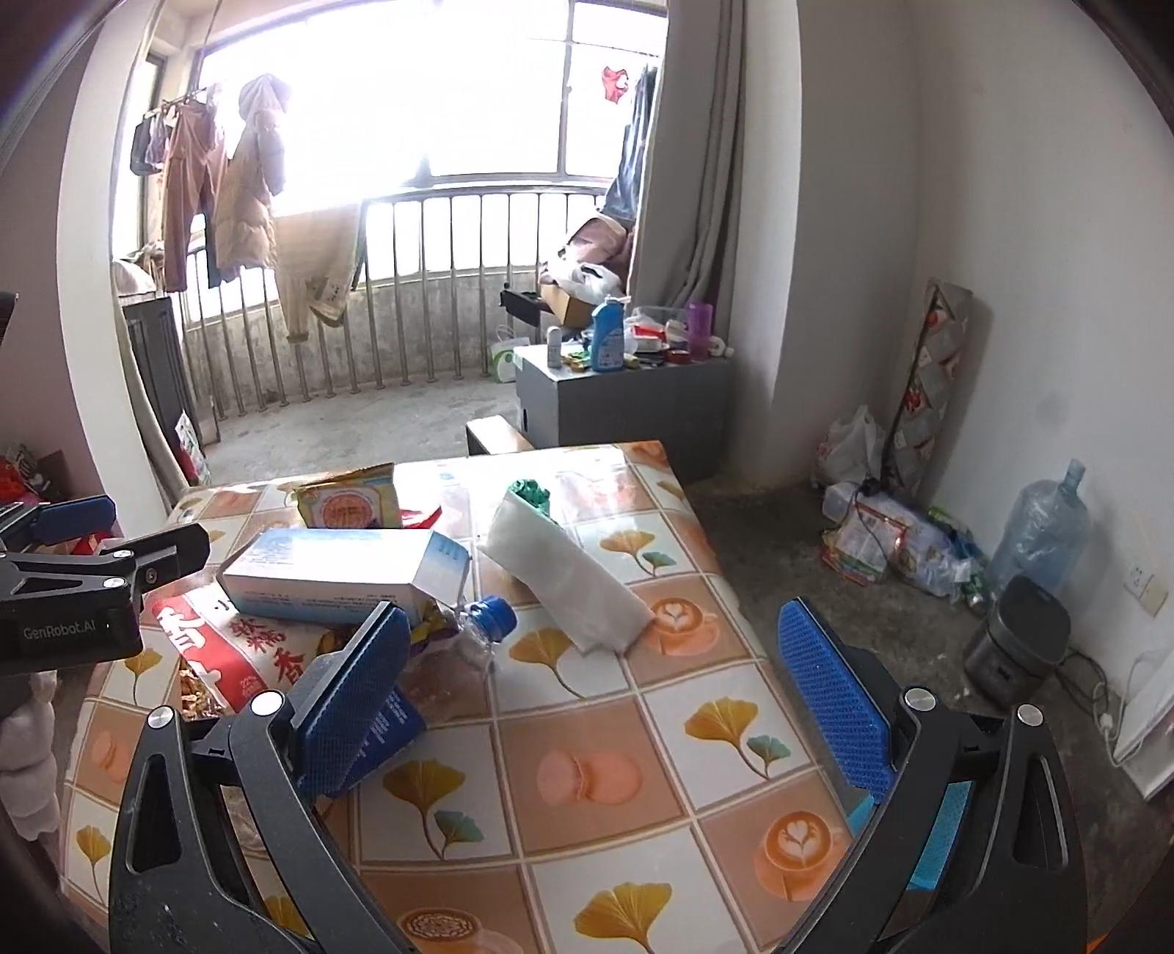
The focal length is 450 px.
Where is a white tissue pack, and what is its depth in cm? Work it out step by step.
Pixel: (566, 573)
Opposite edges: (493, 516), (632, 645)
Size in the image = √((632 - 493)² + (645 - 516)²) = 190 px
Real size ≈ 14.5 cm
Distance = focal length × real size / size in the image = 450 × 14.5 / 190 = 34.3 cm
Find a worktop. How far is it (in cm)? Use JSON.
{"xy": [588, 742], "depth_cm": 24.5}
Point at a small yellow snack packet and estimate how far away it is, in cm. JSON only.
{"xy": [349, 503], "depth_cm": 32.7}
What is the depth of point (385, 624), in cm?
9.2
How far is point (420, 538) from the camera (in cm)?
25.7
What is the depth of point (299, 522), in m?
0.419
